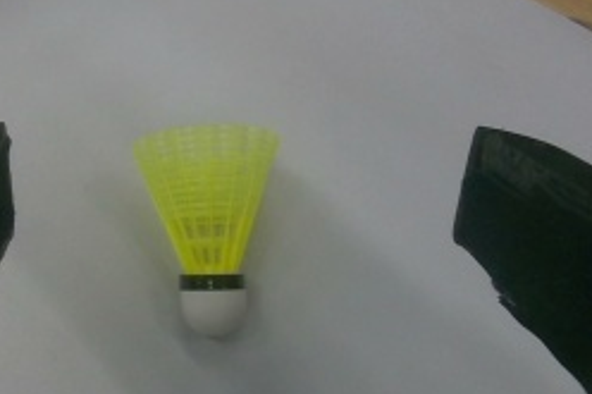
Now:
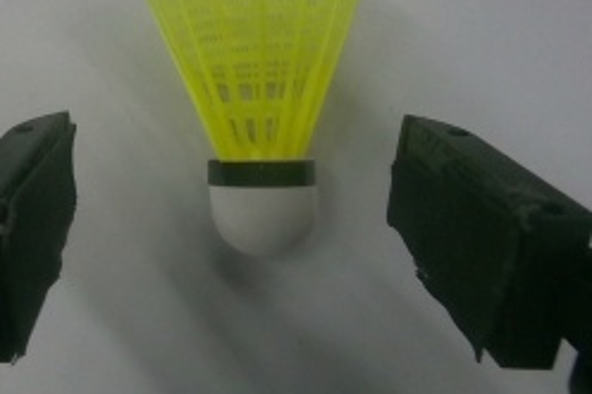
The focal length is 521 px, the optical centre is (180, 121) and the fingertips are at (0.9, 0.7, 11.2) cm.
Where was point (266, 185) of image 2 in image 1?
[215, 289]
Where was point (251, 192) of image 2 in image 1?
[207, 294]
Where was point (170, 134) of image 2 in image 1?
[154, 263]
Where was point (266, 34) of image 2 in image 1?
[213, 199]
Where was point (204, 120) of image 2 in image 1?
[177, 249]
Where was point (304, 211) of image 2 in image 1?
[239, 306]
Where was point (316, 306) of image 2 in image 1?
[250, 373]
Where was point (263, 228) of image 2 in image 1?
[215, 317]
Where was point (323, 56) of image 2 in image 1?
[246, 210]
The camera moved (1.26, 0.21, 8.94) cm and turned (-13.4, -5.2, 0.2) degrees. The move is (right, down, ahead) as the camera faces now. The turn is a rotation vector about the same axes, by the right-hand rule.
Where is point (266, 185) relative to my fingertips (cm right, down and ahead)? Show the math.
In image 1: (215, 289)
Lens distortion: small
With the camera's turn undone = (215, 289) rotated by (13.4, 5.2, -0.2) degrees = (261, 162)
Parallax in y = 162 - 185 = -23 px
Pixels from centre = 162 - 121 = 41 px
Depth = (focal length × move down - pixels from centre × move ahead) / parallax = (521 × 0.21 - 41 × 8.94) / (-23) = (109.41 - 366.54) / (-23) = -257.13 / (-23) = 11.2 cm
Right of the camera = (x - centre x) × depth / focal length = (266 - 180) × 11.2 / 521 = 1.8 cm
Down from the camera = (y - centre y) × depth / focal length = (185 - 121) × 11.2 / 521 = 1.4 cm
From the fingertips = (right, down, depth) - fingertips = (1.8, 1.4, 11.2) - (0.9, 0.7, 11.2) = (0.9, 0.7, 0.0) cm
Would closing now pinch that exact spot? yes
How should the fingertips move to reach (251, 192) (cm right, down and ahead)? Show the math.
In image 1: (207, 294)
Lens distortion: small
With the camera's turn undone = (207, 294) rotated by (13.4, 5.2, -0.2) degrees = (253, 167)
Parallax in y = 167 - 192 = -25 px
Pixels from centre = 167 - 121 = 46 px
Depth = (focal length × move down - pixels from centre × move ahead) / parallax = (521 × 0.21 - 46 × 8.94) / (-25) = (109.41 - 411.24) / (-25) = -301.83 / (-25) = 12.1 cm
Right of the camera = (x - centre x) × depth / focal length = (251 - 180) × 12.1 / 521 = 1.6 cm
Down from the camera = (y - centre y) × depth / focal length = (192 - 121) × 12.1 / 521 = 1.6 cm
From the fingertips = (right, down, depth) - fingertips = (1.6, 1.6, 12.1) - (0.9, 0.7, 11.2) = (0.7, 0.9, 0.9) cm
Would closing now pinch that exact spot? maybe
